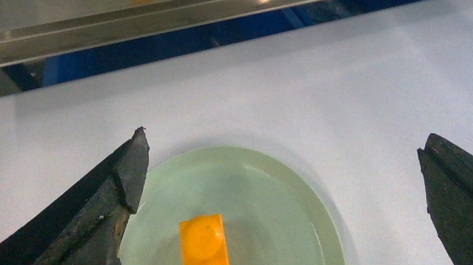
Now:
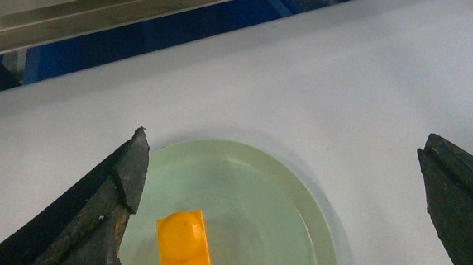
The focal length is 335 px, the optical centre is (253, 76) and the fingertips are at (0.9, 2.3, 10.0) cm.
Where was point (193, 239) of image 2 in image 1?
[214, 241]
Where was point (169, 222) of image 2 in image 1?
[193, 225]
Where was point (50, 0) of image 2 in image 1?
[69, 14]
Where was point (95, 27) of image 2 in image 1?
[115, 38]
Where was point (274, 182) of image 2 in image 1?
[286, 189]
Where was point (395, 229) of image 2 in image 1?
[399, 234]
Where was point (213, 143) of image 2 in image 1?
[229, 150]
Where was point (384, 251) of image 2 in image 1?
[388, 255]
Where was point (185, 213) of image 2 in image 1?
[207, 216]
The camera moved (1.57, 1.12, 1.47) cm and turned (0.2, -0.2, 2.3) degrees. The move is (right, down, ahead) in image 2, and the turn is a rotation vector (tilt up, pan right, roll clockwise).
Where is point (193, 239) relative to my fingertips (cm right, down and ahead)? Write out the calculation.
Match in image 1: (214, 241)
Lens distortion: small
With the camera's turn undone = (214, 241) rotated by (-0.2, 0.2, -2.3) degrees = (222, 244)
Disparity in x = 222 − 193 = 29 px
Pixels from centre = 222 − 253 = -31 px
Depth = (focal length × move right − pixels from centre × move ahead) ÷ disparity = (335 × 1.57 − (-31) × 1.47) ÷ 29 = (525.95 − (-45.57)) ÷ 29 = 571.52 ÷ 29 = 19.7 cm
Right of the camera = (x − centre x) × depth ÷ focal length = (193 − 253) × 19.7 ÷ 335 = -3.5 cm
Down from the camera = (y − centre y) × depth ÷ focal length = (239 − 76) × 19.7 ÷ 335 = 9.6 cm
From the fingertips = (right, down, depth) − fingertips = (-3.5, 9.6, 19.7) − (0.9, 2.3, 10.0) = (-4.4, 7.3, 9.7) cm
Would closing now pinch that exact spot? no
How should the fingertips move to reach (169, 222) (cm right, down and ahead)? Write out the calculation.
Match in image 1: (193, 225)
Lens distortion: small
With the camera's turn undone = (193, 225) rotated by (-0.2, 0.2, -2.3) degrees = (200, 229)
Disparity in x = 200 − 169 = 31 px
Pixels from centre = 200 − 253 = -53 px
Depth = (focal length × move right − pixels from centre × move ahead) ÷ disparity = (335 × 1.57 − (-53) × 1.47) ÷ 31 = (525.95 − (-77.91)) ÷ 31 = 603.86 ÷ 31 = 19.5 cm
Right of the camera = (x − centre x) × depth ÷ focal length = (169 − 253) × 19.5 ÷ 335 = -4.9 cm
Down from the camera = (y − centre y) × depth ÷ focal length = (222 − 76) × 19.5 ÷ 335 = 8.5 cm
From the fingertips = (right, down, depth) − fingertips = (-4.9, 8.5, 19.5) − (0.9, 2.3, 10.0) = (-5.8, 6.2, 9.5) cm
Would closing now pinch that exact spot? no
